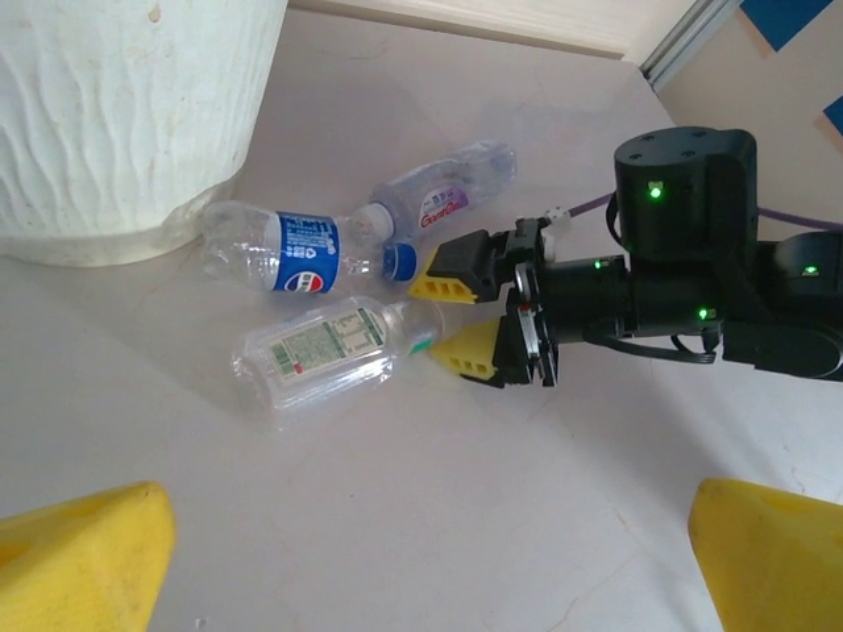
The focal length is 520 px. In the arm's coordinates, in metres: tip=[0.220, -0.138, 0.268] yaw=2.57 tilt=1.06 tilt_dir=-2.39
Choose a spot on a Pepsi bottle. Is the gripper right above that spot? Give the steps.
Pepsi bottle: at (297, 248)
Spot straight below the gripper: (253, 595)
Offset right in the picture ~ -0.012 m, ignoring height (the point only appears right of the landing spot because of the viewpoint)
Offset up in the picture ~ 0.203 m
Picture right, in the arm's axes = (cos(yaw), sin(yaw)) = (cos(2.57), sin(2.57)) = (-0.841, 0.541)
Picture up, in the arm's axes = (-sin(yaw), cos(yaw)) = (-0.541, -0.841)
Move = offset right * picture right + offset up * picture up = -0.012 * (-0.841, 0.541) + 0.203 * (-0.541, -0.841) = (-0.100, -0.177) m
Goal = tip + move = (0.220, -0.138) + (-0.100, -0.177) = (0.120, -0.315) m
Length of the move = sqrt((-0.100)**2 + (-0.177)**2) = 0.203 m
Lined up (within 0.02 m)? 0.203 >= 0.02, so no
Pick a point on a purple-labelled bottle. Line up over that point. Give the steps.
Purple-labelled bottle: at (441, 198)
Spot straight below the gripper: (253, 595)
Offset right in the picture ~ 0.098 m
Offset up in the picture ~ 0.291 m
Picture right, in the arm's axes = (cos(yaw), sin(yaw)) = (cos(2.57), sin(2.57)) = (-0.841, 0.541)
Picture up, in the arm's axes = (-sin(yaw), cos(yaw)) = (-0.541, -0.841)
Move = offset right * picture right + offset up * picture up = 0.098 * (-0.841, 0.541) + 0.291 * (-0.541, -0.841) = (-0.240, -0.192) m
Goal = tip + move = (0.220, -0.138) + (-0.240, -0.192) = (-0.020, -0.330) m
Length of the move = sqrt((-0.240)**2 + (-0.192)**2) = 0.307 m
Lined up to begin with (within 0.02 m)? 0.307 >= 0.02, so no
